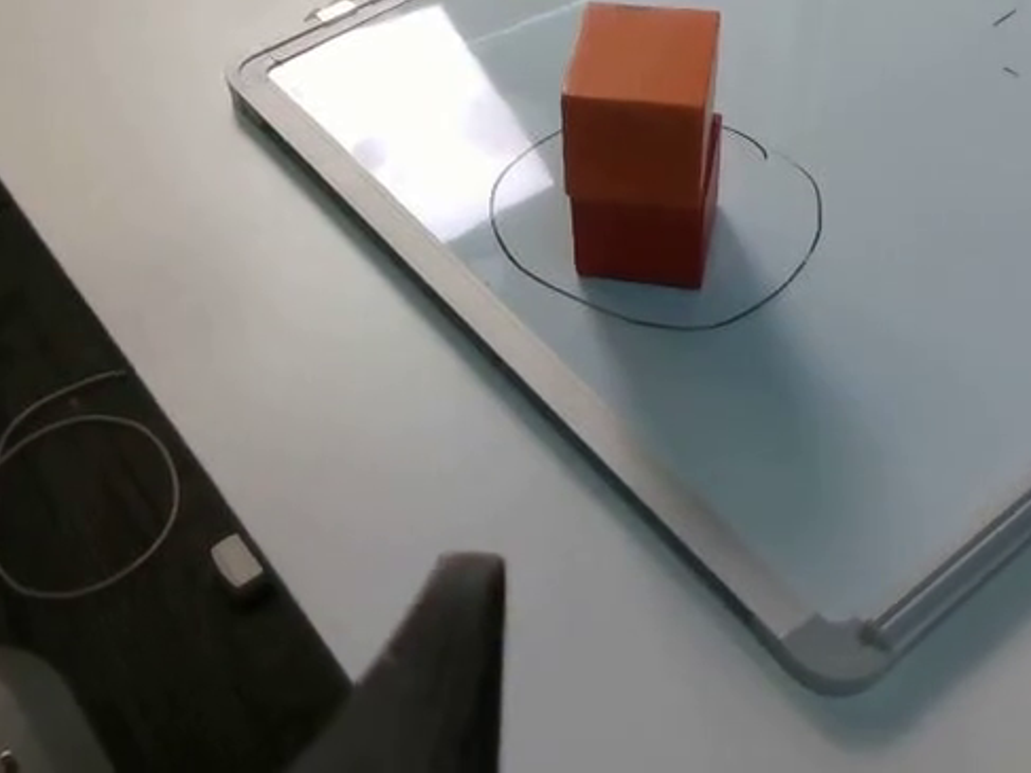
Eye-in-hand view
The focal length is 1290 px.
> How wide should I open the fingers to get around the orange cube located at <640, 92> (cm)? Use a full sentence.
The orange cube located at <640, 92> is approximately 4.9 centimeters in width.
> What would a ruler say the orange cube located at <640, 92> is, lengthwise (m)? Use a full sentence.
The estimated length of the orange cube located at <640, 92> is 0.069 meters.
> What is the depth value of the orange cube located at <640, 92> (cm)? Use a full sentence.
Along the camera's viewing axis, the orange cube located at <640, 92> is 42.8 centimeters out.
